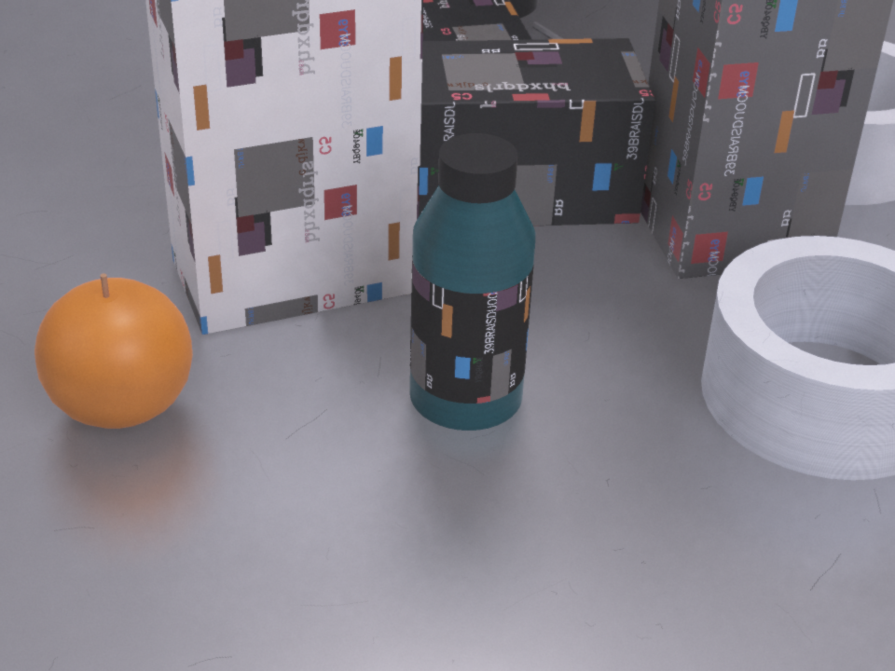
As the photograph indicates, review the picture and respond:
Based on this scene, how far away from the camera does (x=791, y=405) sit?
0.573 metres

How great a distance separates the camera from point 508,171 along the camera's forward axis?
54.2 cm

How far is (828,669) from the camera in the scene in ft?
1.671

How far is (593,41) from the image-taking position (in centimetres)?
73.3

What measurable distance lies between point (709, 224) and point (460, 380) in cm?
16.4

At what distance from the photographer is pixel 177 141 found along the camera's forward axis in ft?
1.977

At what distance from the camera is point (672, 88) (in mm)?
673

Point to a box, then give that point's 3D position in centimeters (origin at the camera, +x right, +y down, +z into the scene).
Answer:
(549, 118), at (4.9, -10.3, 68.8)

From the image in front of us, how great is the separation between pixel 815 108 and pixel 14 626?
1.321ft

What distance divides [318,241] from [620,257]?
15.7 cm

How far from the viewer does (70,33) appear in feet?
2.879

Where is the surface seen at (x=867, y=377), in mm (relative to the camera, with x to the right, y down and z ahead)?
(164, 17, 563)

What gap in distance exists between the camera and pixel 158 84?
62.4cm

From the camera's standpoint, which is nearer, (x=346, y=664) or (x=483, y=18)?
(x=346, y=664)

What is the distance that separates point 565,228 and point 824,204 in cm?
12.7

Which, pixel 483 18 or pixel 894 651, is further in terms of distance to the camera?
pixel 483 18

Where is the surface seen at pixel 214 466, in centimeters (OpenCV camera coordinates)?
(-9.4, 5.3, 58.1)

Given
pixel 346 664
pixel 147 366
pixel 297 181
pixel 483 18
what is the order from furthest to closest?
pixel 483 18 > pixel 297 181 > pixel 147 366 > pixel 346 664
